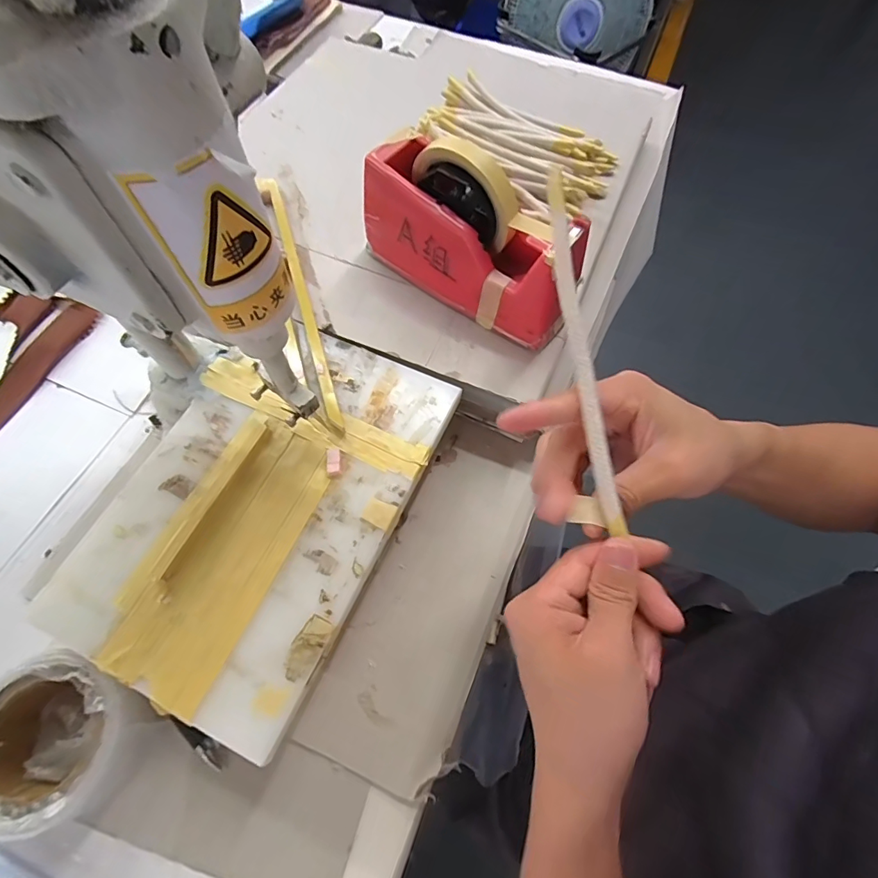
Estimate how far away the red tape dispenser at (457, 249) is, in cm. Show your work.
Opposite edges: (364, 159), (559, 329)
Physical size ≈ 22.2 cm
Size in pixels = sqrt((559 - 364)^2 + (329 - 159)^2) = 259 px
Focal length ≈ 460 px
Depth = focal length * physical size / size in pixels = 460 * 22.2 / 259 = 39.4 cm
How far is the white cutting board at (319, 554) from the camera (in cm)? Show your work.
Opposite edges: (383, 360), (188, 724)
Physical size ≈ 31.7 cm
Size in pixels = sqrt((383 - 188)^2 + (724 - 360)^2) = 413 px
Depth = focal length * physical size / size in pixels = 460 * 31.7 / 413 = 35.3 cm
